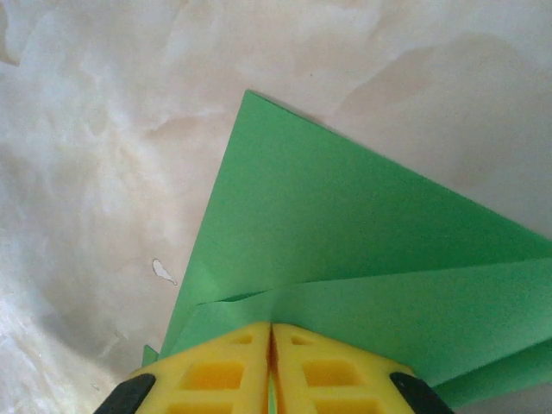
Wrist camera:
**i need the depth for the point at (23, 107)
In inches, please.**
~5.5 inches.

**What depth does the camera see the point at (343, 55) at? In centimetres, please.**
~6.9 centimetres.

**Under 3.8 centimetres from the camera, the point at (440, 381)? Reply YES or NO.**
NO.

